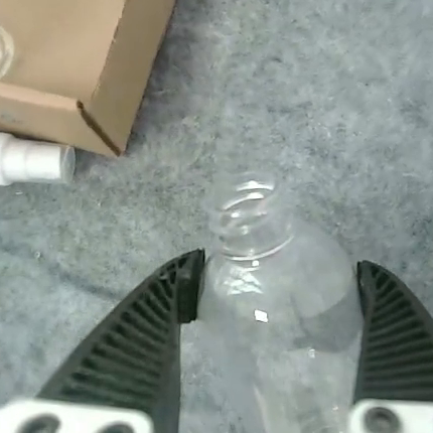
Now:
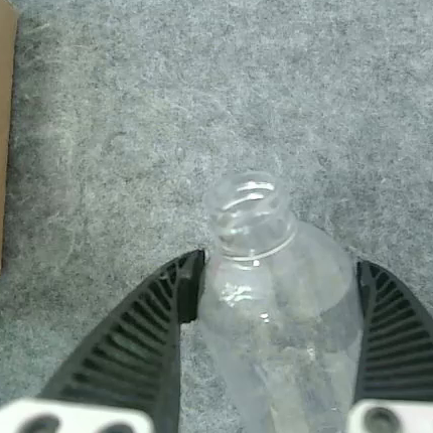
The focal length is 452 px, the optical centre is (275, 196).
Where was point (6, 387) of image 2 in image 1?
[97, 266]
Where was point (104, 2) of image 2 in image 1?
out of view
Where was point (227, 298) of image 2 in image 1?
moved
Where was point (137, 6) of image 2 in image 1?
out of view
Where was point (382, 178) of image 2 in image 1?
out of view
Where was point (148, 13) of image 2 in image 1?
out of view
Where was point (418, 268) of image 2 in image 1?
out of view
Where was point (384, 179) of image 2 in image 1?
out of view
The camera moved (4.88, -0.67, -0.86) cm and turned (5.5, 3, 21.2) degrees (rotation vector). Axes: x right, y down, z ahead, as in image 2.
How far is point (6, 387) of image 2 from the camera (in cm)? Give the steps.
Match in image 1: (97, 266)
Lens distortion: small
Without the rotation = (97, 266) rotated by (-5.5, -3, -21.2) degrees = (112, 380)
Disparity in x = 112 - 6 = 106 px
Pixels from centre = 112 - 275 = -163 px
Depth = (focal length * move right - pixels from centre * move ahead) / disparity = (452 * 4.88 - (-163) * (-0.86)) / 106 = (2205.76 - 140.18) / 106 = 2065.58 / 106 = 19.5 cm
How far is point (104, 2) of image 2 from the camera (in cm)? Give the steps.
Match in image 1: out of view, so can't triangulate
Depth ~ 25.8 cm
